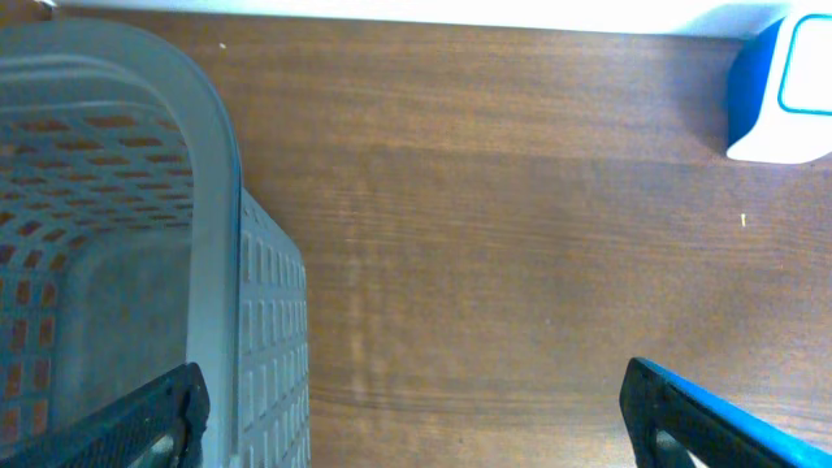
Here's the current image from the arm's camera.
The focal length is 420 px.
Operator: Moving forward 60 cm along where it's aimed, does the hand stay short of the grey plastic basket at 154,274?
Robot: Nope
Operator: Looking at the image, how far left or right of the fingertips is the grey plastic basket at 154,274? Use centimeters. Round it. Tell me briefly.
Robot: About 27 cm to the left.
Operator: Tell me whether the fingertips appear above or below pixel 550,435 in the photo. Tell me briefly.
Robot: In the photo, the fingertips are above pixel 550,435.
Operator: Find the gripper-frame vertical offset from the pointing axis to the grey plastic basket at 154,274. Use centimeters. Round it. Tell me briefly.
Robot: It's 15 cm down.
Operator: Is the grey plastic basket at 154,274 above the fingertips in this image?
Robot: Yep.
